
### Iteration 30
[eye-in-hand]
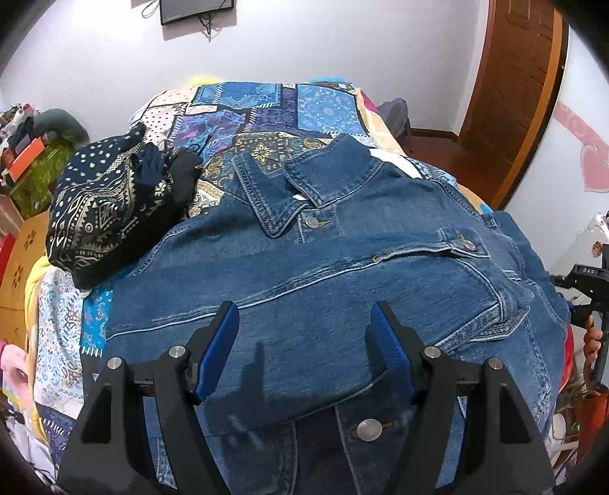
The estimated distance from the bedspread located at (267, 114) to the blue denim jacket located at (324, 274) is 0.496 metres.
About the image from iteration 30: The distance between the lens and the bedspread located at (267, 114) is 0.517 metres.
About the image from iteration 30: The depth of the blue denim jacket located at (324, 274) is 0.184 metres.

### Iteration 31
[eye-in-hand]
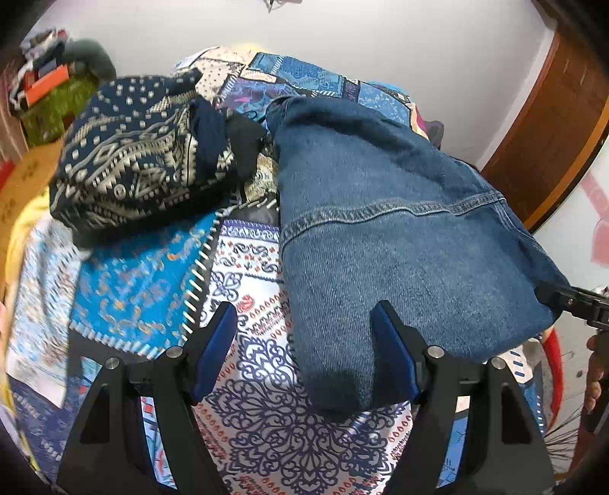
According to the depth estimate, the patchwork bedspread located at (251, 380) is 0.132 metres from the camera.
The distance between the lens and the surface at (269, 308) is 0.169 metres.

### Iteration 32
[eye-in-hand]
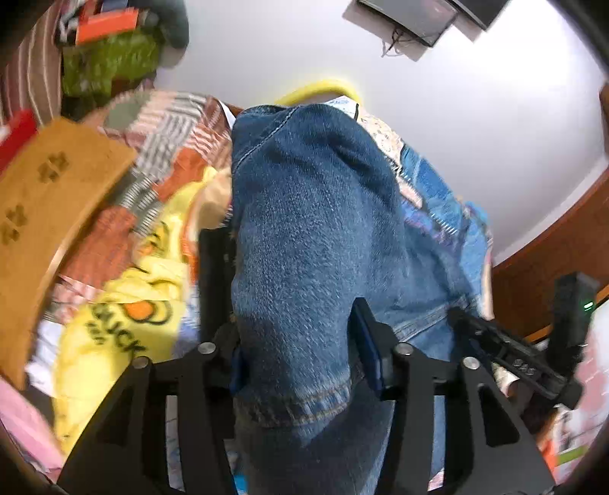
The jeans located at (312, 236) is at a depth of 0.098 metres.
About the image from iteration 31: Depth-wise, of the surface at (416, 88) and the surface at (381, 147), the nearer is the surface at (381, 147).
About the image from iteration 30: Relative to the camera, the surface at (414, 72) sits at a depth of 1.221 metres.
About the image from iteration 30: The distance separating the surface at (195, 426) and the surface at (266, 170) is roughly 0.294 metres.
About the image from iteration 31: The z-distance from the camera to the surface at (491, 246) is 0.153 metres.
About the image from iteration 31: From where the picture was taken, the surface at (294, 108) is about 0.201 metres away.
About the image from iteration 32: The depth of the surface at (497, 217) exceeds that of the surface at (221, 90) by 0.430 metres.
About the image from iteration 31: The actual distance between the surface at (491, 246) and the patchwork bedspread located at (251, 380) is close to 0.216 metres.
